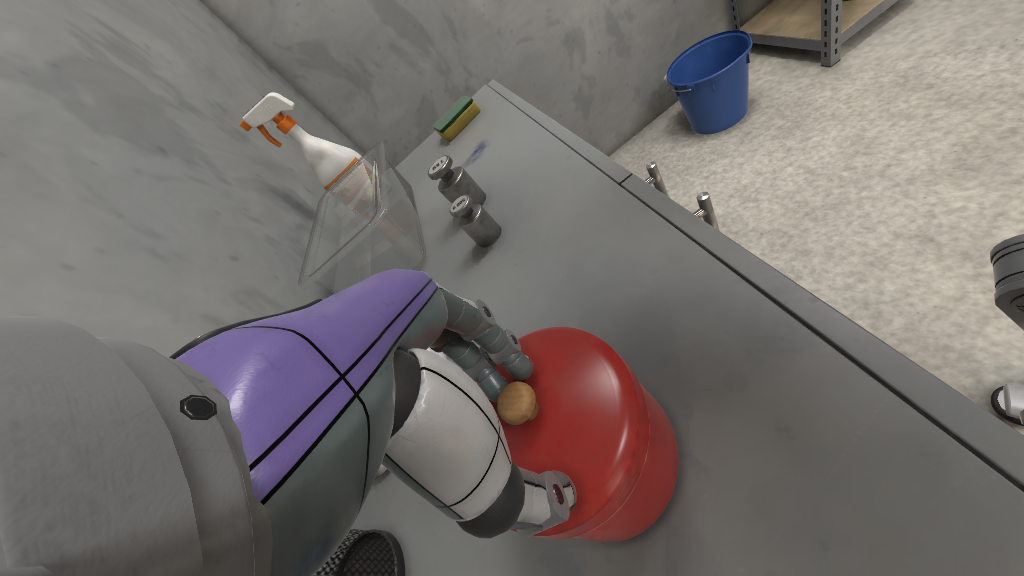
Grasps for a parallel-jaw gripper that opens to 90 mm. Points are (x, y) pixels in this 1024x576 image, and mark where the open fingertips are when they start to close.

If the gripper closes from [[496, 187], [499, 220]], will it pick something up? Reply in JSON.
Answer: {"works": false, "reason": "misses"}

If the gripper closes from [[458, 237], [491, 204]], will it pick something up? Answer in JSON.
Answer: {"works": true}

